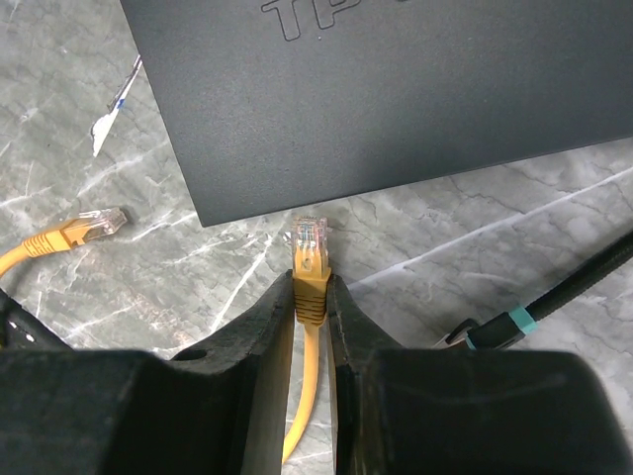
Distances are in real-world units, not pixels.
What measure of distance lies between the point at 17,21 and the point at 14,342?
0.532 ft

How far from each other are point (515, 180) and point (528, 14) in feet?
0.166

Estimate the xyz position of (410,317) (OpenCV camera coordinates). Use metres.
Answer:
(0.033, 0.031, 0.149)

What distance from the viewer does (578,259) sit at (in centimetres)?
12.7

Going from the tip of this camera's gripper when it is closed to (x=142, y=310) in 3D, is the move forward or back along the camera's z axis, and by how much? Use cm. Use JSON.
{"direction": "forward", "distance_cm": 3.2}

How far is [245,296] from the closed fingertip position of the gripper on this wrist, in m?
0.032

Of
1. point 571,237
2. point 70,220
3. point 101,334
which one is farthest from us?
point 101,334

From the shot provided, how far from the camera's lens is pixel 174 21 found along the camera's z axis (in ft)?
0.353

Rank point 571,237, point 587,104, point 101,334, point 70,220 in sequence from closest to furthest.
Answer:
point 587,104, point 571,237, point 70,220, point 101,334

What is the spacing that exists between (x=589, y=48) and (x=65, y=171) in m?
0.189

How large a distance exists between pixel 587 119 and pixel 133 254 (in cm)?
17.2

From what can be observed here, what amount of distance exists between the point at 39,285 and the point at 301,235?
0.151 metres

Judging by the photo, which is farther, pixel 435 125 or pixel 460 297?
pixel 460 297

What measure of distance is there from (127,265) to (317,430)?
116 mm

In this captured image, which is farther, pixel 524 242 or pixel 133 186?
pixel 133 186

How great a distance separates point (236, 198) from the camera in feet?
0.397

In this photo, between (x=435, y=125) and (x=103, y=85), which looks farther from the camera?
(x=103, y=85)

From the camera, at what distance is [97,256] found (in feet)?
0.580

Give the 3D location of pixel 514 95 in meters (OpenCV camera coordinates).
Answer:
(0.047, -0.035, 0.095)

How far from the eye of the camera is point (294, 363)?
0.169 meters

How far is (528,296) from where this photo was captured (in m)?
0.136

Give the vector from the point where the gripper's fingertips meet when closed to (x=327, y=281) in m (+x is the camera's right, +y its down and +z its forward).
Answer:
(0.007, -0.003, -0.015)

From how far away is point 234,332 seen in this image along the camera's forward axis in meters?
0.089

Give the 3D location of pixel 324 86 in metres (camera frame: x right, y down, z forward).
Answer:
(0.000, -0.040, 0.104)

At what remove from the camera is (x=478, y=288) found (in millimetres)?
139

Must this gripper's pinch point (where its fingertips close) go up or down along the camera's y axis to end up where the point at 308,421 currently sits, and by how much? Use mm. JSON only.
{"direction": "down", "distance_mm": 67}

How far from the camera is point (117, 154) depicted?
156 mm
